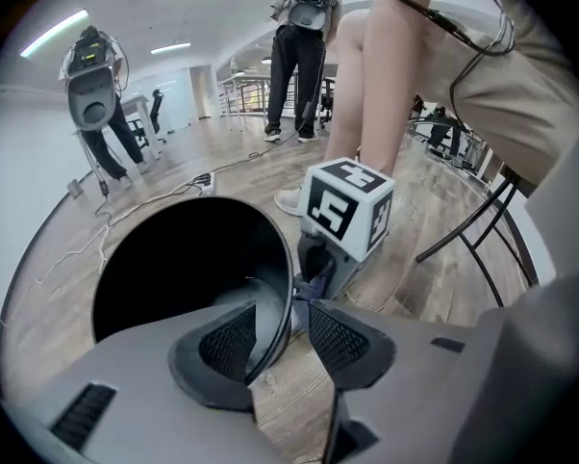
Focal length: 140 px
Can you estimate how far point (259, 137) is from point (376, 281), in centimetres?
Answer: ~167.3 centimetres
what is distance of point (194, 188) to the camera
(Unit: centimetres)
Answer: 68.4 centimetres, roughly.
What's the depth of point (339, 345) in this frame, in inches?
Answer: 2.6 inches or so.
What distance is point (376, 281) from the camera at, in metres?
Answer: It's 0.362 metres away.
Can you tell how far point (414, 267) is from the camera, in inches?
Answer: Point (414, 267) sits about 15.3 inches away.
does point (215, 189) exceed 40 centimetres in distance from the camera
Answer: Yes.
